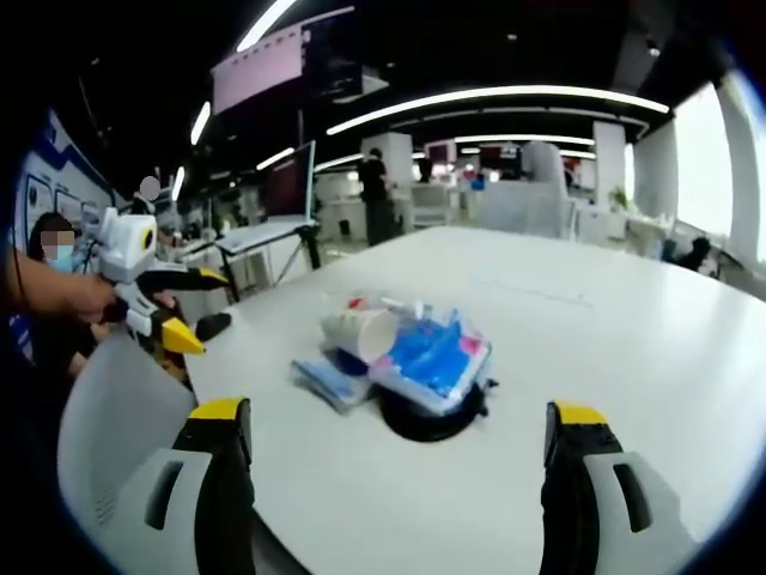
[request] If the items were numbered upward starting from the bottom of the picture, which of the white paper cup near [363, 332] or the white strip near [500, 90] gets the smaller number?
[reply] the white paper cup
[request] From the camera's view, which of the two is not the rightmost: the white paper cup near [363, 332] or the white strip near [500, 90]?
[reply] the white paper cup
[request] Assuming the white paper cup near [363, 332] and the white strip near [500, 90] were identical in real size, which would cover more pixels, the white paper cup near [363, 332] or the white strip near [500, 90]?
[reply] the white paper cup
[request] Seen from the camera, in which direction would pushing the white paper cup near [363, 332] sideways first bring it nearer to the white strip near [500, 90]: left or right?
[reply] right
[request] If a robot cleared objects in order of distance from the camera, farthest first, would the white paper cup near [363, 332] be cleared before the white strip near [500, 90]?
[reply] no
